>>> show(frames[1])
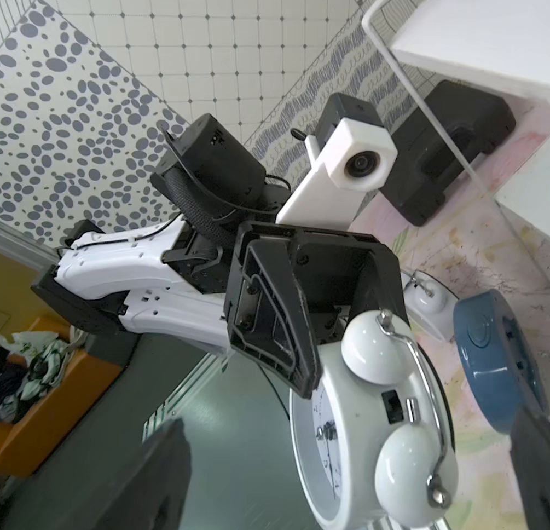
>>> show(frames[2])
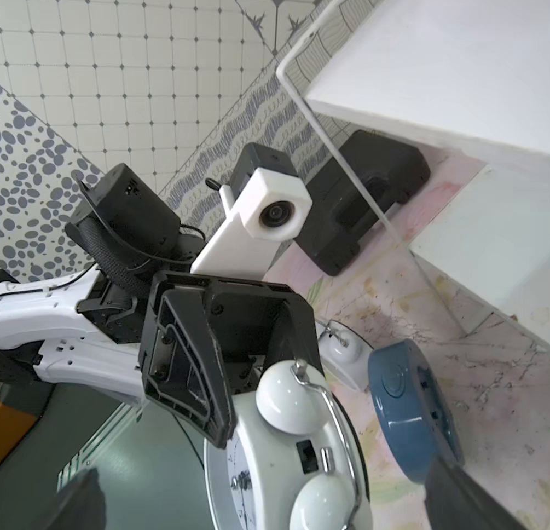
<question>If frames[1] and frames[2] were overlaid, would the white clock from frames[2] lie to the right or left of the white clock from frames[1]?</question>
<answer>left</answer>
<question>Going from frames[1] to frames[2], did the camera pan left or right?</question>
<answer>right</answer>
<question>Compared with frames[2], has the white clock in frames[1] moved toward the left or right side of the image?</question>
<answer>right</answer>
